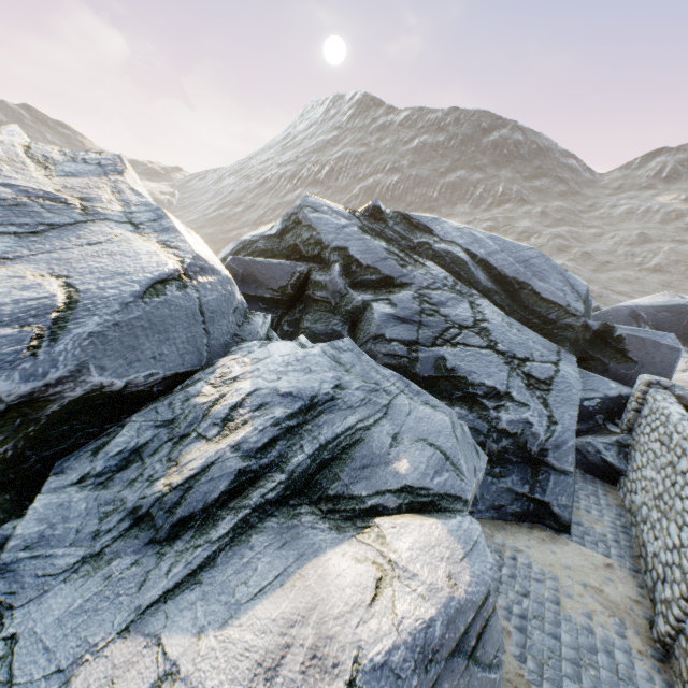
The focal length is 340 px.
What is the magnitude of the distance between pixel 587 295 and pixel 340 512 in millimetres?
13938

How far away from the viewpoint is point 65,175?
884 cm

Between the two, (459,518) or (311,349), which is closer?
(459,518)

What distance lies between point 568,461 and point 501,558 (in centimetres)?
272

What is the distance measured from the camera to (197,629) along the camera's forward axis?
3328 mm

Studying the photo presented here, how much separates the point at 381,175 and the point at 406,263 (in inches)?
3023

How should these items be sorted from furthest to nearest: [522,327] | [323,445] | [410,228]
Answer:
[410,228] > [522,327] > [323,445]

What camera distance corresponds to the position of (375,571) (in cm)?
384

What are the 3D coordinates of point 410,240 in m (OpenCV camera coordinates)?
(2.55, -4.00, 13.25)

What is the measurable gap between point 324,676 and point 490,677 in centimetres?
208

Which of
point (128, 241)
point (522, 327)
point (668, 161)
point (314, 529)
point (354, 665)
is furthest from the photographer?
point (668, 161)

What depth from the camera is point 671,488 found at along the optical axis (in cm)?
708

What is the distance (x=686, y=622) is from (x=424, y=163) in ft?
289

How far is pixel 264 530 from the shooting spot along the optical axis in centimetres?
429

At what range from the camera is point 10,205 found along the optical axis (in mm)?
6891

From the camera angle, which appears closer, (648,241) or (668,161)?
(648,241)

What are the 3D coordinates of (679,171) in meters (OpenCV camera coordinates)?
(74.10, -38.06, 75.88)

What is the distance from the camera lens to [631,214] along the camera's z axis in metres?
64.0

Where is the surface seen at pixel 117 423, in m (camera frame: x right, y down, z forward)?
(-3.71, 1.29, 5.64)

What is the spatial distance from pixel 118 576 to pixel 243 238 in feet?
44.8

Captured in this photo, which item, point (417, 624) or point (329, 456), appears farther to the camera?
point (329, 456)

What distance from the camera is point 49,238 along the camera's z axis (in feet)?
22.0

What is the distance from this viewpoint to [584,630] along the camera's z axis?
5785mm
